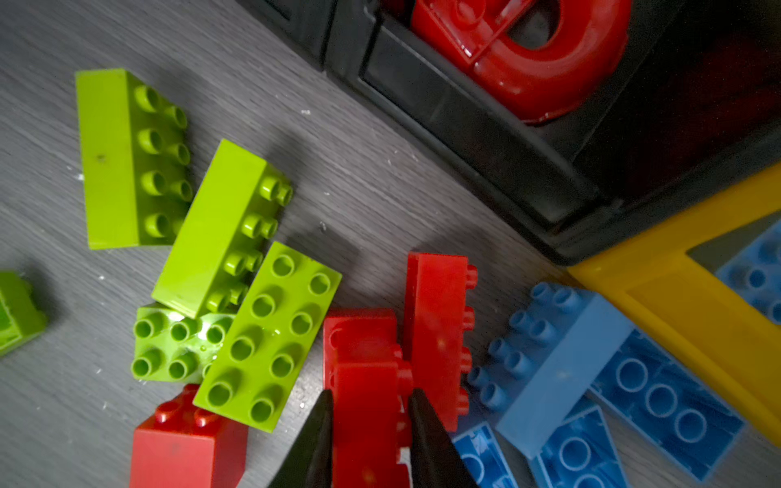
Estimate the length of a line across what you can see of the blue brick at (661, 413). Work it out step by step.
Physical size ≈ 3.1 cm
Opposite edges: (643, 435), (694, 376)
Apparent size = √((694 − 643)² + (435 − 376)²) = 78 px
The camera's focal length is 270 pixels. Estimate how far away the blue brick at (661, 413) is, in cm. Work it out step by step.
Depth = focal length × physical size / apparent size = 270 × 3.1 / 78 = 10.7 cm
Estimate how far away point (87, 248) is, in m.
0.135
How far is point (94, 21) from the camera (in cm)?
13.4
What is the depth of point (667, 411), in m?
0.114
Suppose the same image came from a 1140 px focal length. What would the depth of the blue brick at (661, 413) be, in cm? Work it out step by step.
Depth = focal length × physical size / apparent size = 1140 × 3.1 / 78 = 45.3 cm
